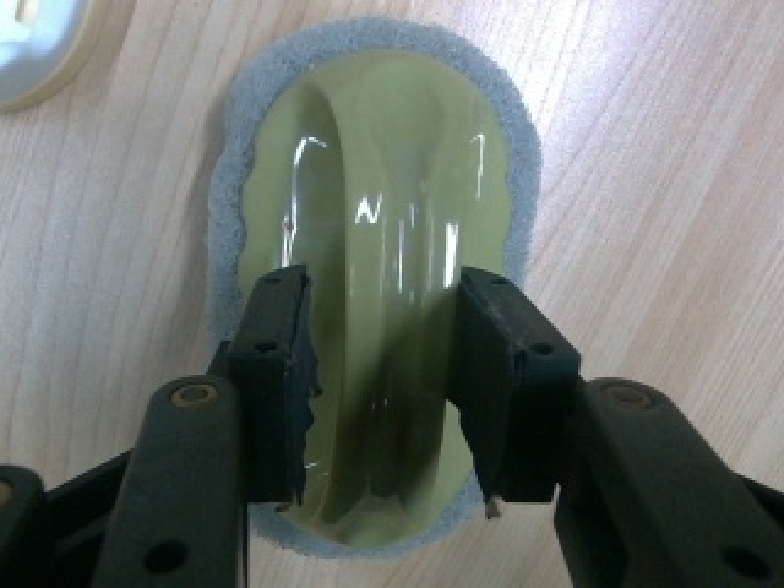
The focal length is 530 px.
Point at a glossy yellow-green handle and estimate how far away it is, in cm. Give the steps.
Location: (376, 204)
Edges: (353, 545), (386, 51)
Size in the image = √((386 - 353)² + (545 - 51)²) = 495 px
Real size ≈ 9.0 cm
Distance = focal length · real size / size in the image = 530 · 9.0 / 495 = 9.6 cm
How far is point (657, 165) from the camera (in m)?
0.15
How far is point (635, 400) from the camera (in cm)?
6.9
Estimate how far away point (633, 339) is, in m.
0.16
